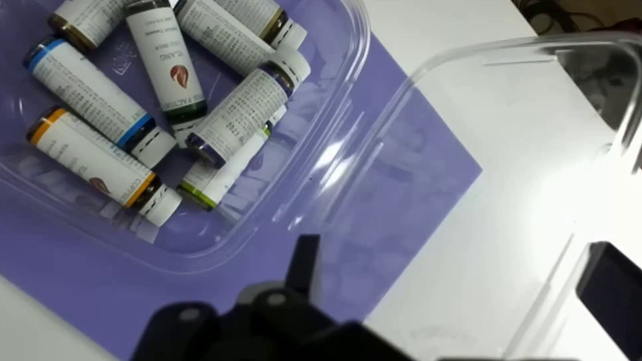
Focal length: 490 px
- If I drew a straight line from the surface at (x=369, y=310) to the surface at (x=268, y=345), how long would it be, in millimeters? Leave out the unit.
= 240
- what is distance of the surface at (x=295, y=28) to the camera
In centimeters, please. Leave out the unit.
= 30.0
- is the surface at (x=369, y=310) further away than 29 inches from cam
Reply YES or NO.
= NO
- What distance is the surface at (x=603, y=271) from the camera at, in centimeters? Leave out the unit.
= 13.9
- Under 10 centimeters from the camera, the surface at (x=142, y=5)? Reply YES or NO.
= NO
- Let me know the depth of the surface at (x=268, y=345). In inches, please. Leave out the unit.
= 4.3
